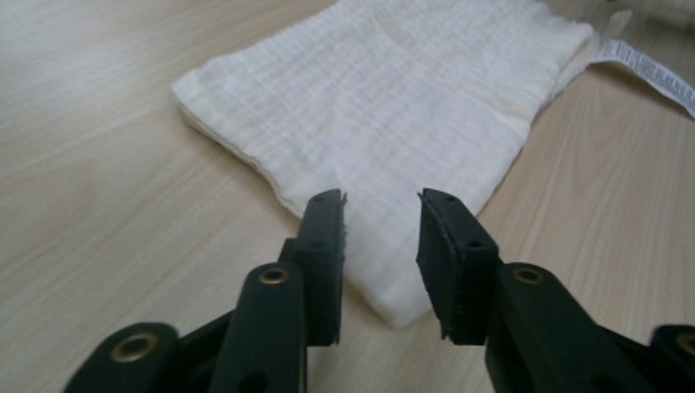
How far back from the lens is the spot at [538, 64] (cm)? Just the number. -> 23
Which is closer to where the photo was taken from, the spot at [22, 66] or the spot at [667, 162]? -> spot at [22, 66]
the depth at the spot at [523, 63] (cm)? Just the number. -> 23
how far away is the spot at [549, 141] from the camera in this shot
Answer in cm. Just the number. -> 20
is the spot at [569, 192] closer than 7 cm to the camera
Reply YES or NO. -> NO.
Camera-to-spot at [20, 95] range (cm)? Just the number. -> 16
